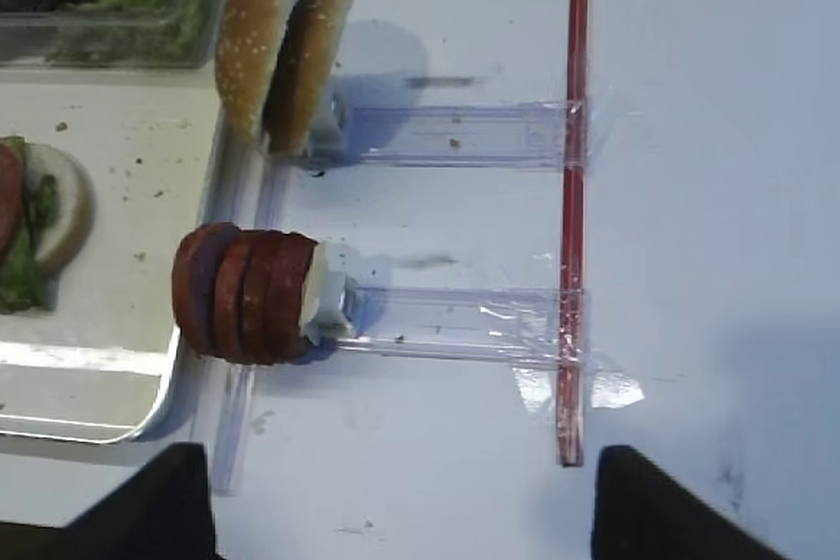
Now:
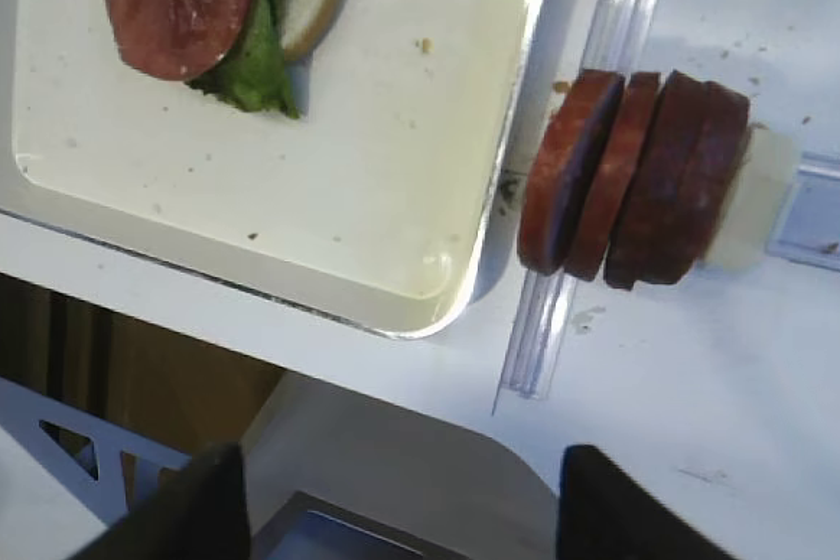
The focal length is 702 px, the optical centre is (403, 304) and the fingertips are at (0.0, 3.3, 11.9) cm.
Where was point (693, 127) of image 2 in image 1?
[277, 245]
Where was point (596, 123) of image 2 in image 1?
[219, 246]
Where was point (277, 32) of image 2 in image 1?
[33, 251]
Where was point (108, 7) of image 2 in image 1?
out of view
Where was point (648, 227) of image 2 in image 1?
[258, 301]
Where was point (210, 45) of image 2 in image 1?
out of view
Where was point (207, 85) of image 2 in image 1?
out of view
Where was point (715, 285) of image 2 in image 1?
[340, 378]
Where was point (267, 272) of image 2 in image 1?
[7, 425]
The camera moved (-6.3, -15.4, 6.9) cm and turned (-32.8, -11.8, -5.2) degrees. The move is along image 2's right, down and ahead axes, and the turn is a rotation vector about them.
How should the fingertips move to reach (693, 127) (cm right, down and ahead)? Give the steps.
In image 1: (277, 245)
Lens distortion: small
Corrected for the turn = (277, 245) rotated by (32.8, 11.8, 5.2) degrees = (443, -240)
Shift in y = -240 - 127 = -367 px
Pixels from centre = -240 - 304 = -544 px
Depth = (focal length · move down - pixels from centre · move ahead) / shift = (702 · (-15.4) - (-544) · 6.9) / (-367) = (-10810.8 - (-3753.6)) / (-367) = -7057.2 / (-367) = 19.2 cm
Right of the camera = (x - centre x) · depth / focal length = (693 - 403) · 19.2 / 702 = 7.9 cm
Down from the camera = (y - centre y) · depth / focal length = (127 - 304) · 19.2 / 702 = -4.8 cm
From the fingertips = (right, down, depth) - fingertips = (7.9, -4.8, 19.2) - (0.0, 3.3, 11.9) = (7.9, -8.1, 7.3) cm
Would the fingertips close on that exact spot? no
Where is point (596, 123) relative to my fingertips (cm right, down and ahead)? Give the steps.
In image 1: (219, 246)
Lens distortion: small
Corrected for the turn = (219, 246) rotated by (32.8, 11.8, 5.2) degrees = (373, -239)
Shift in y = -239 - 123 = -362 px
Pixels from centre = -239 - 304 = -543 px
Depth = (focal length · move down - pixels from centre · move ahead) / shift = (702 · (-15.4) - (-543) · 6.9) / (-362) = (-10810.8 - (-3746.7)) / (-362) = -7064.1 / (-362) = 19.5 cm
Right of the camera = (x - centre x) · depth / focal length = (596 - 403) · 19.5 / 702 = 5.4 cm
Down from the camera = (y - centre y) · depth / focal length = (123 - 304) · 19.5 / 702 = -5.0 cm
From the fingertips = (right, down, depth) - fingertips = (5.4, -5.0, 19.5) - (0.0, 3.3, 11.9) = (5.4, -8.3, 7.6) cm
Would the fingertips close on that exact spot? no
